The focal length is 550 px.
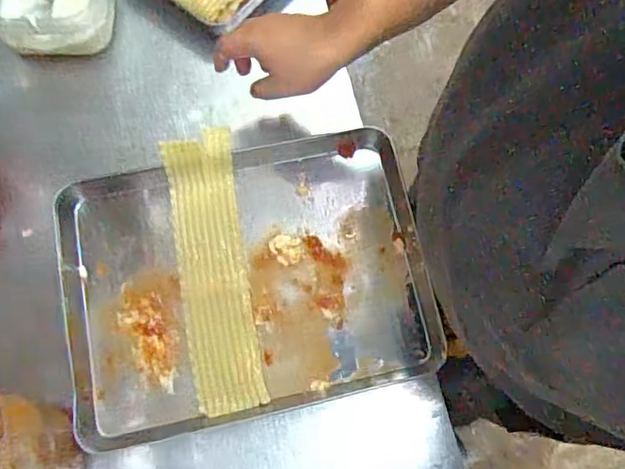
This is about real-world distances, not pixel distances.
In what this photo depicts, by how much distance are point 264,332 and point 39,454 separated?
0.239 metres

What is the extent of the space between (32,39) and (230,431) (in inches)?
19.86

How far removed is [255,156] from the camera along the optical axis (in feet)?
2.231

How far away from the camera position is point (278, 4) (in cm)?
76.0

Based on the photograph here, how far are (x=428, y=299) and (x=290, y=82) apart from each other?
0.287 meters

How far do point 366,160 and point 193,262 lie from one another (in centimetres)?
24.2

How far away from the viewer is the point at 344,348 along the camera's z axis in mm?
629

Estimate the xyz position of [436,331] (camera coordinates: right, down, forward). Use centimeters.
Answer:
(14.0, 11.0, 61.9)

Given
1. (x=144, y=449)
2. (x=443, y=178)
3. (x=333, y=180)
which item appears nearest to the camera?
(x=443, y=178)

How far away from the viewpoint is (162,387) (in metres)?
0.621

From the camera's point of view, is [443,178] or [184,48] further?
[184,48]

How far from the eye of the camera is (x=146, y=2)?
0.718m

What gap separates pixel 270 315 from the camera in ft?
2.109

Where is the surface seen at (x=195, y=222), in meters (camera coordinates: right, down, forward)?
(-0.136, -0.014, 0.660)

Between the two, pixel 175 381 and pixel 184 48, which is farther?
pixel 184 48

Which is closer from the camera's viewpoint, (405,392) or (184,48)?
(405,392)

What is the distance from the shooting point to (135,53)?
72.7 cm

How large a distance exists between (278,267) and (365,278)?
0.103 m

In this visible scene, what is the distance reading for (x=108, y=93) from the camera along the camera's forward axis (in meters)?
0.752

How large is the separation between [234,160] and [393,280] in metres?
0.239

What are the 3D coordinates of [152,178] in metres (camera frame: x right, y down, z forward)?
(-0.189, -0.067, 0.669)

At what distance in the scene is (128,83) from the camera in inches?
29.11

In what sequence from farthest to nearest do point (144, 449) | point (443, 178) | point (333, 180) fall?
1. point (333, 180)
2. point (144, 449)
3. point (443, 178)
